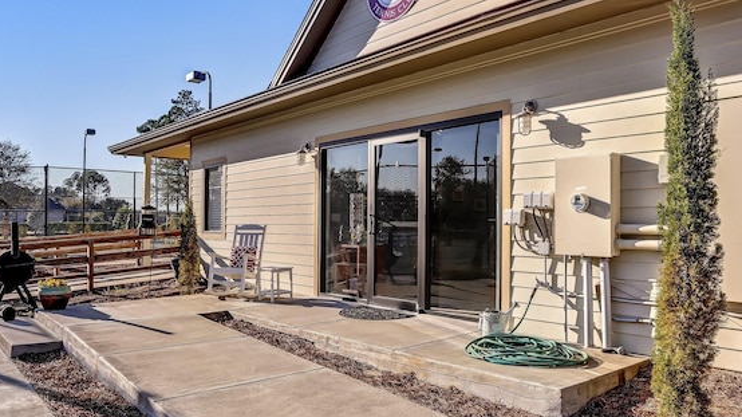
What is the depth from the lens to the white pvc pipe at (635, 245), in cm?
364.3
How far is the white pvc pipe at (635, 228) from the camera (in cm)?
364.6
